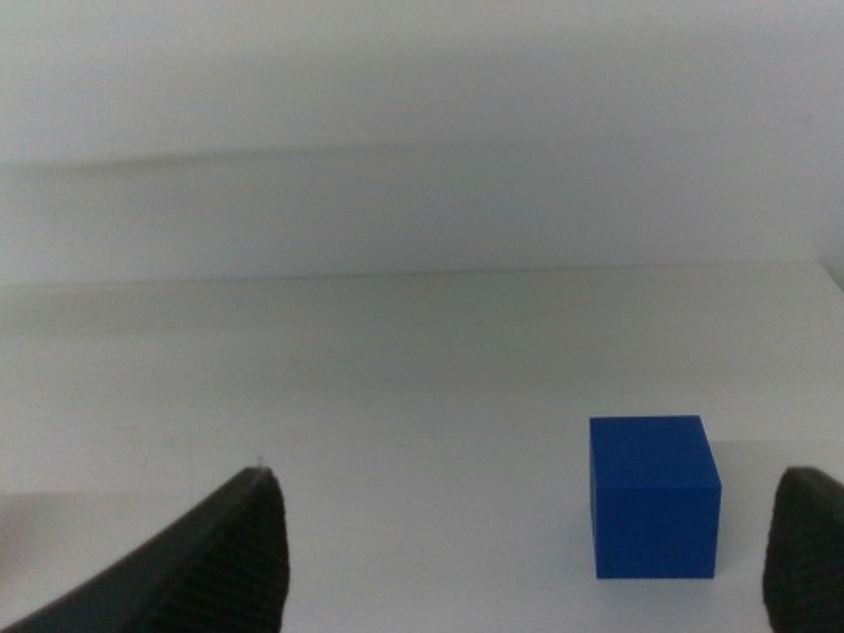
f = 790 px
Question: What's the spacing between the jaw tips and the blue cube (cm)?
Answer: 21.4 centimeters

